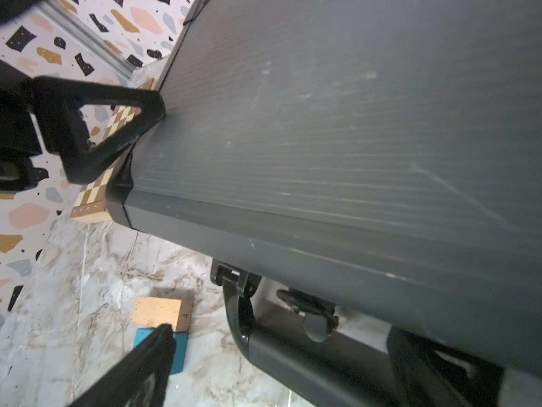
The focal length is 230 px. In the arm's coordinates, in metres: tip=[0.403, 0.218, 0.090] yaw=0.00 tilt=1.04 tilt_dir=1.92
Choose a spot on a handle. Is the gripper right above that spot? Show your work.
Handle: pixel (279, 352)
Where the gripper would land: (327, 335)
Gap right in the image ~ -0.035 m
Gap up in the image ~ -0.010 m
Image right, in the arm's axes = (cos(yaw), sin(yaw)) = (cos(0.00), sin(0.00)) = (1.000, 0.000)
Image up, in the arm's axes = (-sin(yaw), cos(yaw)) = (0.000, 1.000)
Move = gap right * image right + gap up * image up = -0.035 * (1.000, 0.000) + (-0.010) * (0.000, 1.000) = (-0.035, -0.010) m
New position = tip + move = (0.403, 0.218) + (-0.035, -0.010) = (0.368, 0.208) m
Length of the move = sqrt((-0.035)**2 + (-0.010)**2) = 0.036 m
Lined up (within 0.02 m)? 0.036 >= 0.02, so no
